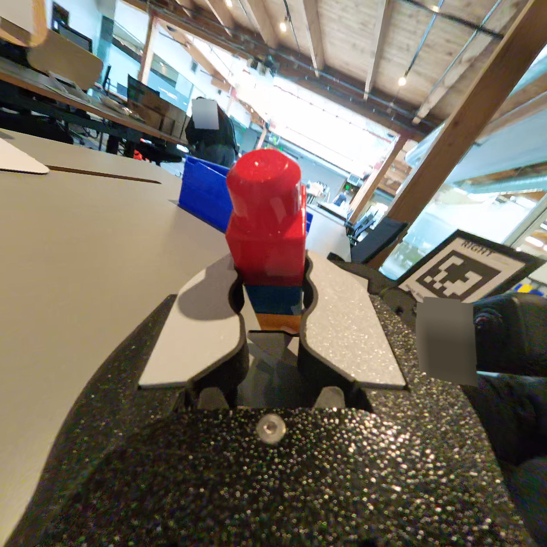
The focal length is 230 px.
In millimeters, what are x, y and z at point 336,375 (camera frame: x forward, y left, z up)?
(66, -18, -29)

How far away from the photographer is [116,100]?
3256mm

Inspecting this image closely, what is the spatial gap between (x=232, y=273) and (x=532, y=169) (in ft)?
16.926

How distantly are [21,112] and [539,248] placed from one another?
5263 millimetres

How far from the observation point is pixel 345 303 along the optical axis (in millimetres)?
91

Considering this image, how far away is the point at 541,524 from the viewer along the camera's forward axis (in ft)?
0.637

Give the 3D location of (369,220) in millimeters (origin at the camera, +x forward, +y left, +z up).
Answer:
(4748, -1995, 1099)

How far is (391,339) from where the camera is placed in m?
0.076

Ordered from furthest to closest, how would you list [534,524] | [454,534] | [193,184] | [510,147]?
[510,147], [193,184], [534,524], [454,534]

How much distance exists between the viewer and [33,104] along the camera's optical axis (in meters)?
1.283

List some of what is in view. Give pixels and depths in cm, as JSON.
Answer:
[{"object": "pale grey counter", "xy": [89, 236], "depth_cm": 26.9}, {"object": "thin white sheet", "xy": [17, 162], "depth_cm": 33.3}, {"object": "blue bin", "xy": [204, 192], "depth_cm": 49.1}]

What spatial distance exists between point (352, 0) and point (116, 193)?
491.9cm

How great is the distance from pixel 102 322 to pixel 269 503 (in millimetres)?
197

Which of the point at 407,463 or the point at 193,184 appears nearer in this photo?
the point at 407,463

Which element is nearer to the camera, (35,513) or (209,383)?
(35,513)

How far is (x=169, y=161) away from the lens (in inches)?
102.74

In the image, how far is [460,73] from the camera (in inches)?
129.86

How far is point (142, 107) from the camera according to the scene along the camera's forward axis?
2145 mm
